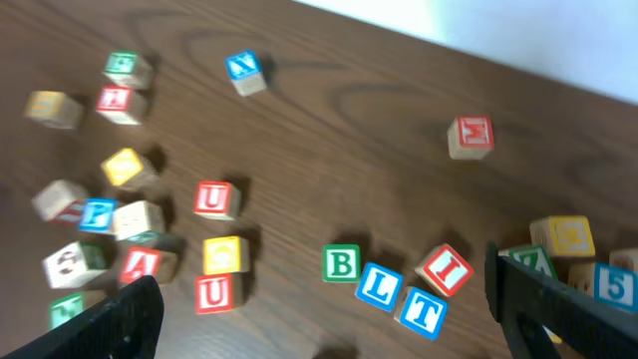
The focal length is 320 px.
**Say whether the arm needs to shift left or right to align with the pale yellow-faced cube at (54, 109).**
Left.

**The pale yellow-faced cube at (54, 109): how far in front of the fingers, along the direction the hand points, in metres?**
0.264 metres.

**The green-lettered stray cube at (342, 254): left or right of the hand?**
Right.

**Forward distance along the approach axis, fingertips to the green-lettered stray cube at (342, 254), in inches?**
5.8 inches.

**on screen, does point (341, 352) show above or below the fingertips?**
Below.

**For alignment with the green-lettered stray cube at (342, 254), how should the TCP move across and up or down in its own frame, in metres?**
0.021 metres right, then 0.098 metres down.

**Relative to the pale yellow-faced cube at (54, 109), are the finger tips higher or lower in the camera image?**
Lower.

